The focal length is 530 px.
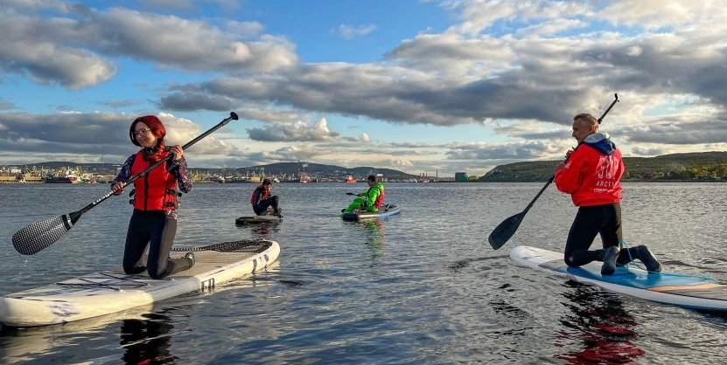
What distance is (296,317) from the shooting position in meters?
8.02

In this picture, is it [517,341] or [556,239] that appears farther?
[556,239]

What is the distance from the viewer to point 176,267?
361 inches

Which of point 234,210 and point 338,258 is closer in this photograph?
point 338,258

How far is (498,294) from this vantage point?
9.64m

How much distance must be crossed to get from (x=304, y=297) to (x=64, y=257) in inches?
355

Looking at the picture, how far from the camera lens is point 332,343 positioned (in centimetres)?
674

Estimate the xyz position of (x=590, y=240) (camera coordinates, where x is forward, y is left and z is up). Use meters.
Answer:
(9.55, -4.05, -1.04)

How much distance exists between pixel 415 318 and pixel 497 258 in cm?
665

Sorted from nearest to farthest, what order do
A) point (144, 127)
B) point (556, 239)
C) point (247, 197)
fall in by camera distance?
point (144, 127) < point (556, 239) < point (247, 197)

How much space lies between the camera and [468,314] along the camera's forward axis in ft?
27.0

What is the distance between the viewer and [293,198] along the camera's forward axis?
70133mm

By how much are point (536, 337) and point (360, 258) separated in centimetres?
775

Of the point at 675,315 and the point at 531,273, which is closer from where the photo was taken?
the point at 675,315

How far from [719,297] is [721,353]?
2078 millimetres

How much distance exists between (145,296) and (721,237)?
2000 centimetres

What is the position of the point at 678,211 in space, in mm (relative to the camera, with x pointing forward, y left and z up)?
(34863, -20533, -1916)

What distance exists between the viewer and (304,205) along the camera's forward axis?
1904 inches

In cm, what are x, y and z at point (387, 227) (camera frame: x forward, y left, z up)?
(2395, -110, -204)

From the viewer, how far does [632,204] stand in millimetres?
45177

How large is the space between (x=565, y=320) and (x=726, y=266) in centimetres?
761

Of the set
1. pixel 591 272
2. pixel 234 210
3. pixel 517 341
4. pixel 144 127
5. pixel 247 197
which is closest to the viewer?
pixel 517 341

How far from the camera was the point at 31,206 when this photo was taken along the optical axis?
46.4 meters
